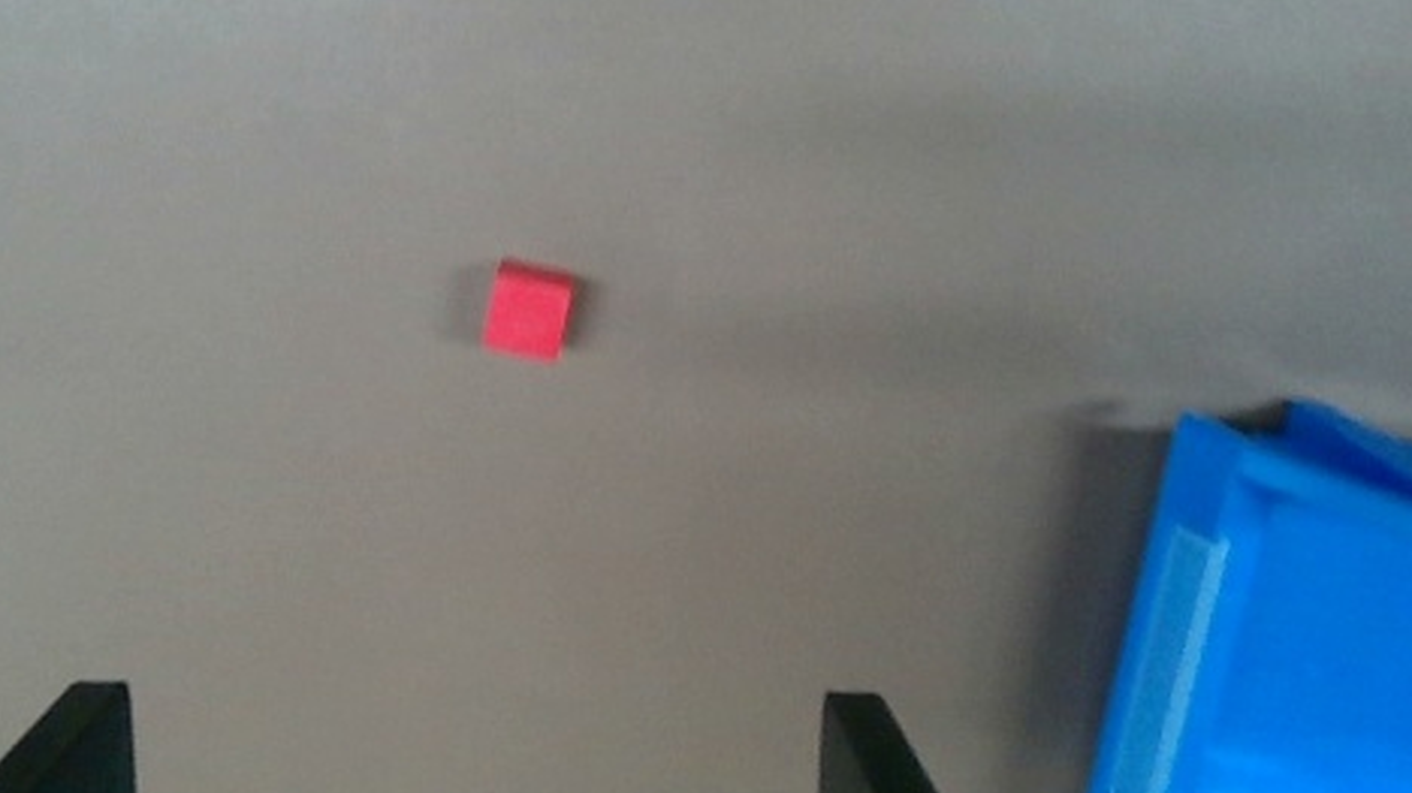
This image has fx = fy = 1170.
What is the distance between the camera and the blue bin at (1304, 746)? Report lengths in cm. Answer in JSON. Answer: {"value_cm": 60.1}
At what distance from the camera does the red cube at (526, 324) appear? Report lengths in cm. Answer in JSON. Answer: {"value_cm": 53.1}
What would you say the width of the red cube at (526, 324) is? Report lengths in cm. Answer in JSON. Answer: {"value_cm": 3.7}
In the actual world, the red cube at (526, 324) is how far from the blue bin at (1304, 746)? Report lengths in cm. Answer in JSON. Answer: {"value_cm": 46.4}
